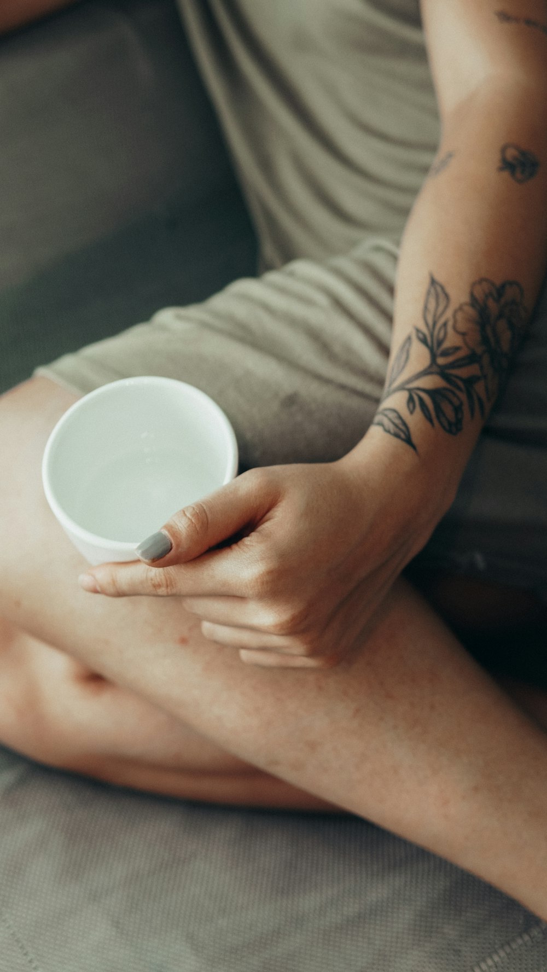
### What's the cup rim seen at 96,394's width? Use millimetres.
80 millimetres

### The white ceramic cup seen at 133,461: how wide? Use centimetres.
8.9 centimetres

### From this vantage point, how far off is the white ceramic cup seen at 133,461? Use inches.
18.3 inches

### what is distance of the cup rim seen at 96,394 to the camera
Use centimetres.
42.8 centimetres

